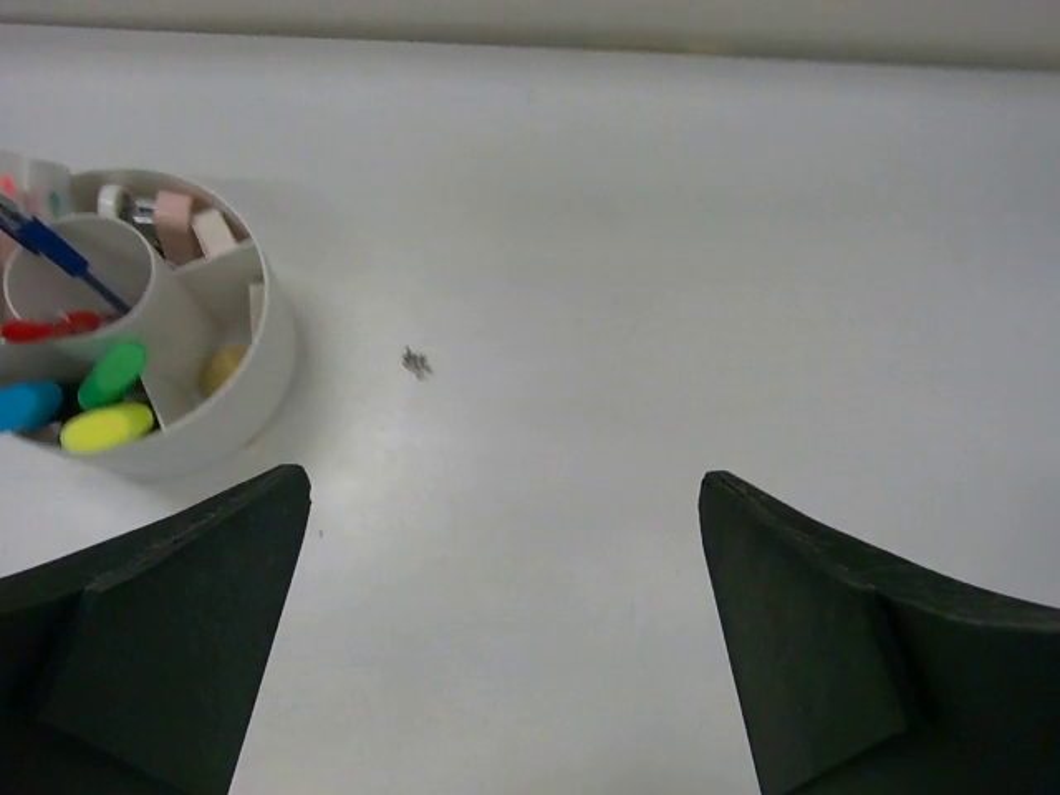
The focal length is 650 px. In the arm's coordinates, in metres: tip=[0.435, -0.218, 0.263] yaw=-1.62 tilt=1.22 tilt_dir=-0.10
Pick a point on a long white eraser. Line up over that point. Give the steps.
Long white eraser: pixel (216, 239)
Where the gripper would land: (452, 573)
Offset right in the image ≈ -0.132 m
Offset up in the image ≈ 0.156 m
Image right, in the arm's axes = (cos(yaw), sin(yaw)) = (cos(-1.62), sin(-1.62)) = (-0.049, -0.999)
Image up, in the arm's axes = (-sin(yaw), cos(yaw)) = (0.999, -0.049)
Move = offset right × image right + offset up × image up = -0.132 × (-0.049, -0.999) + 0.156 × (0.999, -0.049) = (0.162, 0.124) m
New position = tip + move = (0.435, -0.218) + (0.162, 0.124) = (0.597, -0.094) m
Length of the move = √(0.162² + 0.124²) = 0.204 m
Lined up before moving (within 0.02 m)? 0.204 ≥ 0.02, so no
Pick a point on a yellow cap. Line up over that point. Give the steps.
Yellow cap: pixel (93, 431)
Where the gripper would land: (452, 573)
Offset right in the image ≈ -0.166 m
Offset up in the image ≈ 0.049 m
Image right, in the arm's axes = (cos(yaw), sin(yaw)) = (cos(-1.62), sin(-1.62)) = (-0.049, -0.999)
Image up, in the arm's axes = (-sin(yaw), cos(yaw)) = (0.999, -0.049)
Move = offset right × image right + offset up × image up = -0.166 × (-0.049, -0.999) + 0.049 × (0.999, -0.049) = (0.057, 0.163) m
New position = tip + move = (0.435, -0.218) + (0.057, 0.163) = (0.492, -0.055) m
Length of the move = √(0.057² + 0.163²) = 0.173 m
Lined up before moving (within 0.02 m)? 0.173 ≥ 0.02, so no
